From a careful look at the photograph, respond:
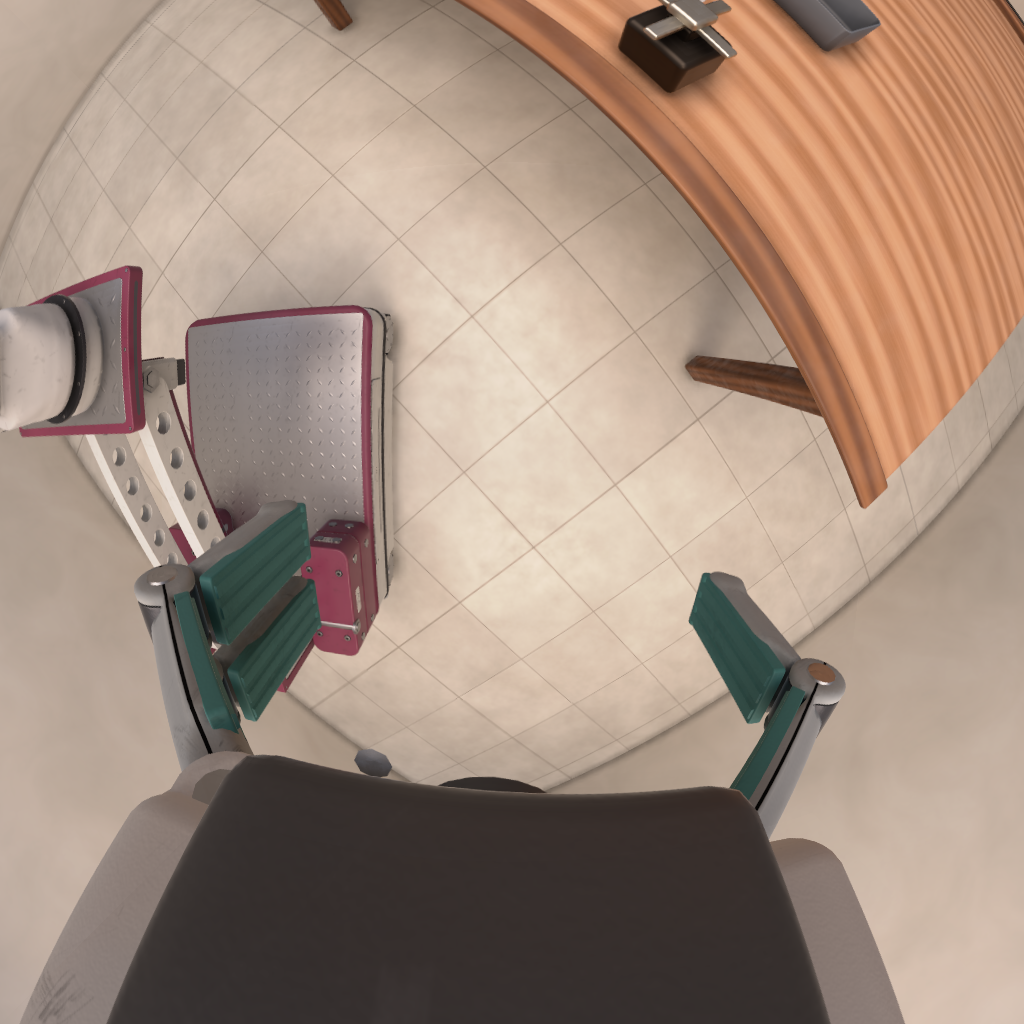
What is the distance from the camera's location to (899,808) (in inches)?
27.08

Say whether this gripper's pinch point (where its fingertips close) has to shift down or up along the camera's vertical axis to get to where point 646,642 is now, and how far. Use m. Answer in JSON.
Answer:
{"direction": "down", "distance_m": 0.421}

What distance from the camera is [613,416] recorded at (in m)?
1.154

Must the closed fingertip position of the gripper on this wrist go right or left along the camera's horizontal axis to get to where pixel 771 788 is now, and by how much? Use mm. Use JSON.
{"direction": "right", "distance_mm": 45}

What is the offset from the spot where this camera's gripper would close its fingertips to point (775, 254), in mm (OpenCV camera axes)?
(267, -281, 209)

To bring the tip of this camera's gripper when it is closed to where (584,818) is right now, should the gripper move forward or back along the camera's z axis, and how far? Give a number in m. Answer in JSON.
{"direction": "back", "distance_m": 0.112}

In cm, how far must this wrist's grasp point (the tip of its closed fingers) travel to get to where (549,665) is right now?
142.9

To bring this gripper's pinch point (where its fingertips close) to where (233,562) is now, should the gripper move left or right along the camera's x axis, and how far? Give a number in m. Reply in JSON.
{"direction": "left", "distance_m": 0.061}

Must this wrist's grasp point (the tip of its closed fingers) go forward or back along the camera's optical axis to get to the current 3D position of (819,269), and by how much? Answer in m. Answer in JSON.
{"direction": "forward", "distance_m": 0.216}

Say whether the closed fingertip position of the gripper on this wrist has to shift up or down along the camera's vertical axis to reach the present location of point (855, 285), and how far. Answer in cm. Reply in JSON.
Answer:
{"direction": "up", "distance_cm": 27.6}

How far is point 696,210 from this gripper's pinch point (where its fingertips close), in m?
0.415

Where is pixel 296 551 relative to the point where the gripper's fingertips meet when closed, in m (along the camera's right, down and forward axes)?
(-0.060, -0.011, -0.013)

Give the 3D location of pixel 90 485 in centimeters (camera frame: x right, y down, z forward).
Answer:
(-171.5, -10.8, 123.2)

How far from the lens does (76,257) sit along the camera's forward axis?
0.922 m

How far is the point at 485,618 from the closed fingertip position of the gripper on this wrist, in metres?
1.307

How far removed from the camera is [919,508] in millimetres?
1213

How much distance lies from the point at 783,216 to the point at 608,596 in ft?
3.852

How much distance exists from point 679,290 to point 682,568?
0.822m

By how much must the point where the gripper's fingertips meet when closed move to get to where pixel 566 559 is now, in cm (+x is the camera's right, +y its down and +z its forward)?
(16.4, 11.9, 118.0)

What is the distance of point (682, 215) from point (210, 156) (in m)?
1.450
